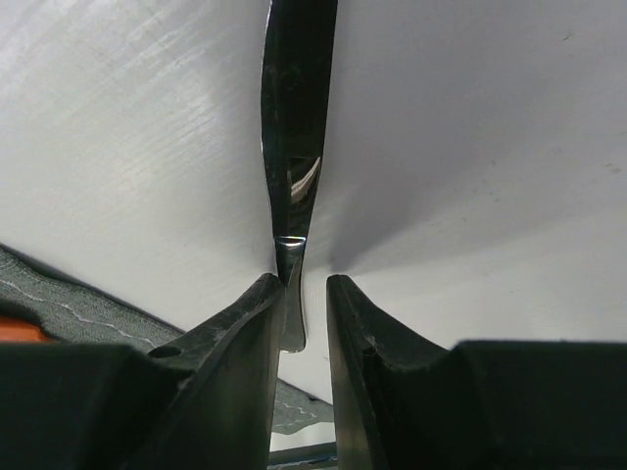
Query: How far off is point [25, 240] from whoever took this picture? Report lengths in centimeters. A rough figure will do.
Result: 13 cm.
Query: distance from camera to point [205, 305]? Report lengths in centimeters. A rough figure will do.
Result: 17 cm.
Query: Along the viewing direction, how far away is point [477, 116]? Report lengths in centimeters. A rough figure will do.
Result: 10 cm.
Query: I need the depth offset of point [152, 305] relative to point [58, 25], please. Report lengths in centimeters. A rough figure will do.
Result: 9 cm.
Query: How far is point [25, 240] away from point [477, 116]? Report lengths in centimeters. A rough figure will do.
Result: 15 cm.
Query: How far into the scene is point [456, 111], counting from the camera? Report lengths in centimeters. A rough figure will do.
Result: 10 cm.
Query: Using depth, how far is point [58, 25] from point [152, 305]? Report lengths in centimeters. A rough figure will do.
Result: 12 cm.
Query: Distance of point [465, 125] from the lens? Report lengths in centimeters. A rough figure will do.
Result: 10 cm.
